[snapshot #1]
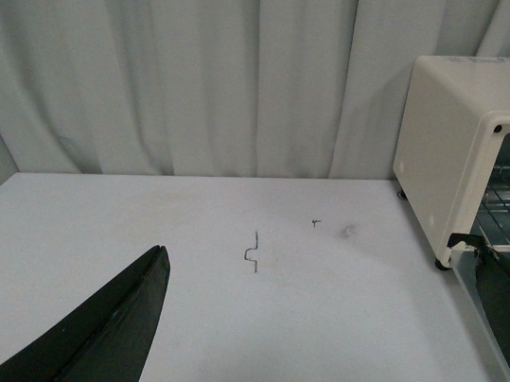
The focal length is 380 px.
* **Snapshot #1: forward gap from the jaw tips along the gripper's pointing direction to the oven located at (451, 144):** 26.6 centimeters
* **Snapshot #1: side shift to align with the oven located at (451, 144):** right: 16.6 centimeters
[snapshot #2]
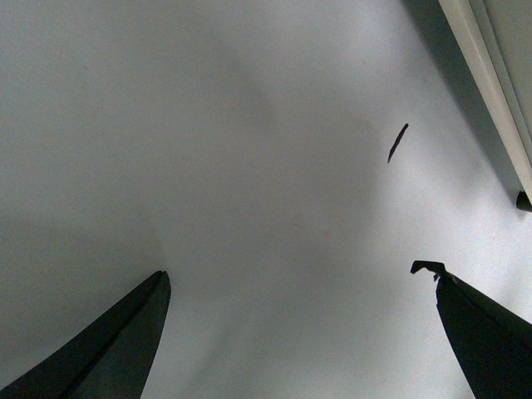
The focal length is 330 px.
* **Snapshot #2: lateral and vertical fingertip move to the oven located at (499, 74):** right: 9.3 centimeters and up: 4.7 centimeters
